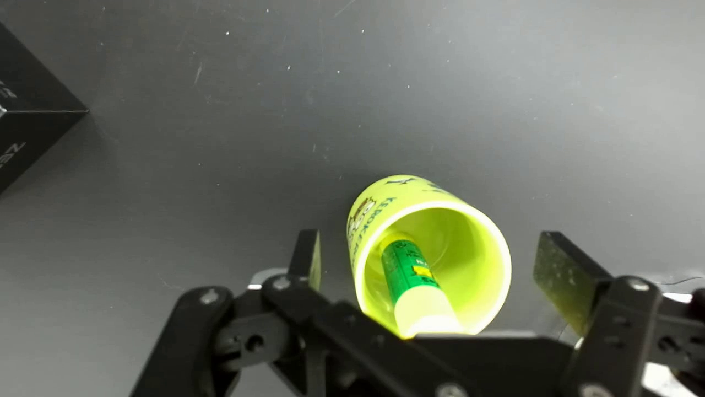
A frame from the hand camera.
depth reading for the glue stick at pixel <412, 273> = 0.236 metres
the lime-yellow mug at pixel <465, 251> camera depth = 0.270 metres
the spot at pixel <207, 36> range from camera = 0.271 metres
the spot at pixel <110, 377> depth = 0.323 metres
